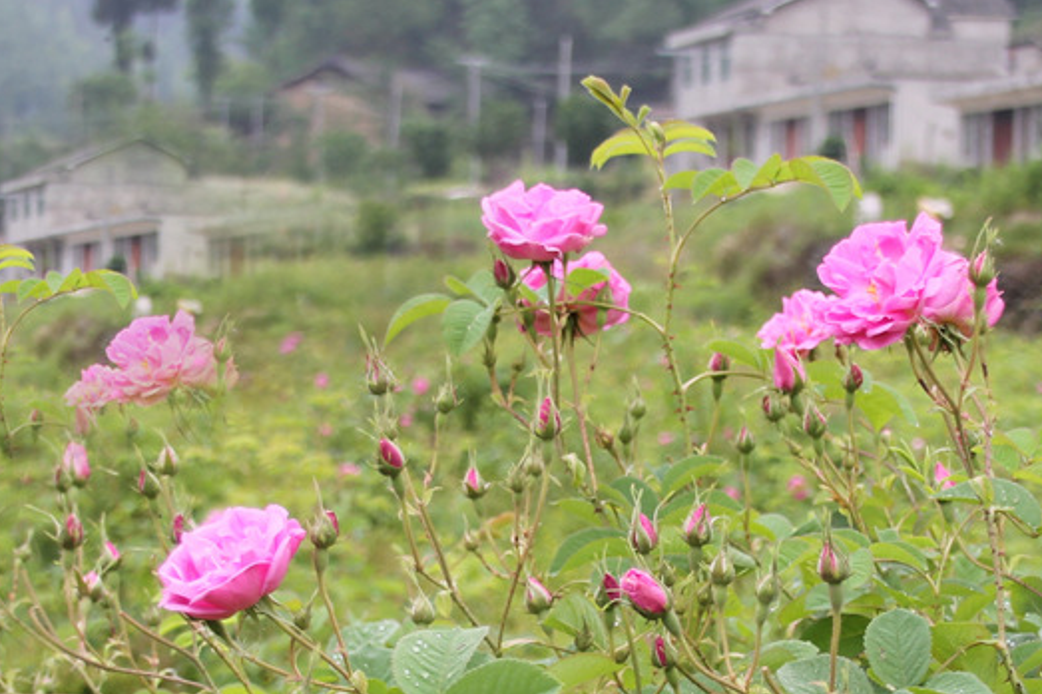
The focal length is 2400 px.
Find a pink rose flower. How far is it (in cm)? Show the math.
Location: (899, 284)
Endpoints: (819, 278), (997, 284)
Size in pixels = sqrt((997 - 819)^2 + (284 - 278)^2) = 178 px
Real size ≈ 6.4 cm
Distance from the camera = focal length * real size / size in pixels = 2400 * 6.4 / 178 = 86.3 cm
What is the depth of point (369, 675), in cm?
86.8
